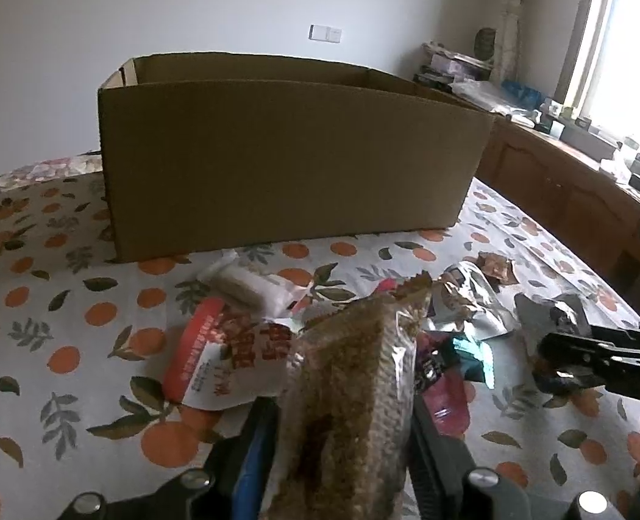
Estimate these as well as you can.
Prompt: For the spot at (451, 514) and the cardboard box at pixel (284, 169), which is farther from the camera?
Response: cardboard box at pixel (284, 169)

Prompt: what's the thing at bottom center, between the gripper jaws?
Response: It's a clear plastic packet with brown, crumbly-looking food inside.

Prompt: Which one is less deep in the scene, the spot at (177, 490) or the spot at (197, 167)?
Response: spot at (177, 490)

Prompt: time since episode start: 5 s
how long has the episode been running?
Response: It's been running for 5 s.

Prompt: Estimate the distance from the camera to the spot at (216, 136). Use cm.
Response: 21.7

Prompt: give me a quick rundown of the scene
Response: A gripper is working over a surface covered in a fruit-and-leaf print cloth, holding a clear packet of something brown. Several other small wrapped packets lie around it, with a big brown box behind. There's a cluttered wooden cabinet by a bright window on the right, and part of a second gripper at the right edge.

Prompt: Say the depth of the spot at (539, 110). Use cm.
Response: 159.7

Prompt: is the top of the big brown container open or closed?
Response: It's open at the top.

